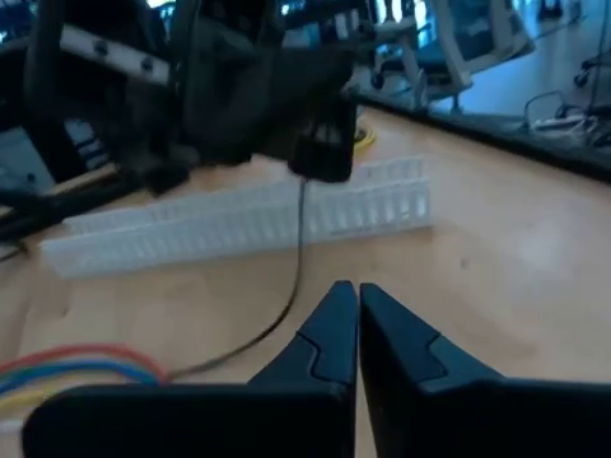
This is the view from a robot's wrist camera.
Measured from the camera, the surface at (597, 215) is 33 centimetres away.
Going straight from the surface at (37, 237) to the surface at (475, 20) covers 169 centimetres.
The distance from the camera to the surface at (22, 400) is 32 centimetres.
